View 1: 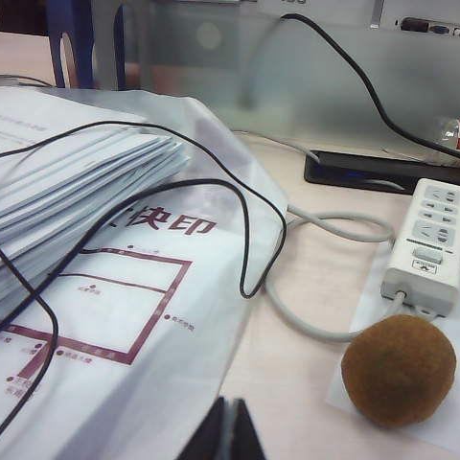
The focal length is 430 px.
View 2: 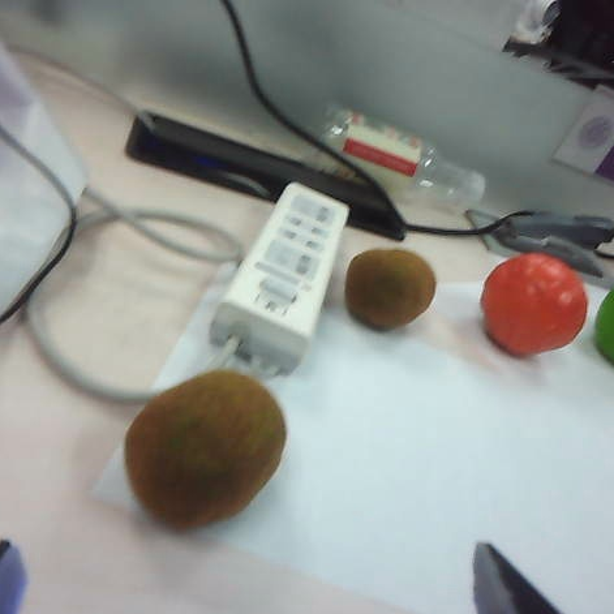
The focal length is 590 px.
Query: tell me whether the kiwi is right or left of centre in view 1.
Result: right
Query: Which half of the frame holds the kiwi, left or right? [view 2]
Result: left
